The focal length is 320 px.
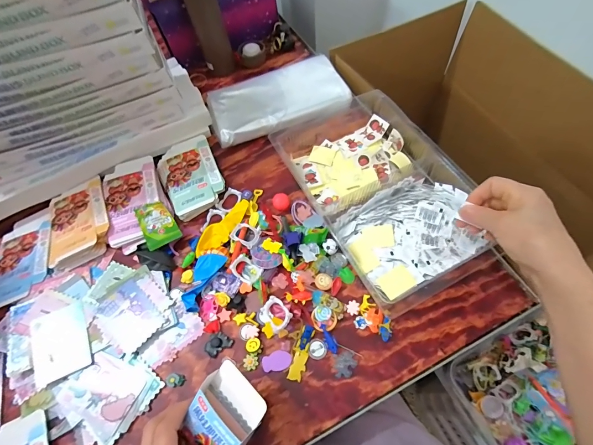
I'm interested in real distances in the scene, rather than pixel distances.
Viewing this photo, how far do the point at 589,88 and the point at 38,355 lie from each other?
980 mm

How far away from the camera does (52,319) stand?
1.382ft

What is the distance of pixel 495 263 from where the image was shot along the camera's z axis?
43.1 centimetres

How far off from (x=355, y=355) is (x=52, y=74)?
51.8 cm

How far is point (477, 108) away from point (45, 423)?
3.307ft

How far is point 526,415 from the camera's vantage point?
558 millimetres

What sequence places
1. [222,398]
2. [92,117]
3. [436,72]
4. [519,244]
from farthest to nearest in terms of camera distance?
[436,72] > [92,117] > [222,398] > [519,244]

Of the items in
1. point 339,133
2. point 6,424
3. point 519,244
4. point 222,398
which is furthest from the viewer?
point 339,133

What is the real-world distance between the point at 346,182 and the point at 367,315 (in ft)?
0.678

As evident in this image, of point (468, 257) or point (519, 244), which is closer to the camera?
point (519, 244)

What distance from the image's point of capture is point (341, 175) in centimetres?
50.9

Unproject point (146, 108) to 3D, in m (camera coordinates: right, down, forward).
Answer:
(-0.235, -0.180, 0.496)

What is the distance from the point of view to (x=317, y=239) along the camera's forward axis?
45.1 centimetres

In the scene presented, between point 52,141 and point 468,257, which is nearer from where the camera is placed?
point 468,257

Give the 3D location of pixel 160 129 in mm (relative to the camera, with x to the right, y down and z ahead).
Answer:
(-232, -158, 537)

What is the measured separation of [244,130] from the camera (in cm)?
54.3

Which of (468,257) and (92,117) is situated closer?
(468,257)

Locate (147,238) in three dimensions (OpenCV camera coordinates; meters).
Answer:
(-0.216, 0.024, 0.459)

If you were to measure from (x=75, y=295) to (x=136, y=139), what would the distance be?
0.857 ft

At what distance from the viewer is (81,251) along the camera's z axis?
18.50 inches

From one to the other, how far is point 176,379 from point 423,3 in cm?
113.6

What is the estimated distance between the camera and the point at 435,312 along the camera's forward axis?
407mm

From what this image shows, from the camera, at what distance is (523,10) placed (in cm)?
65.1
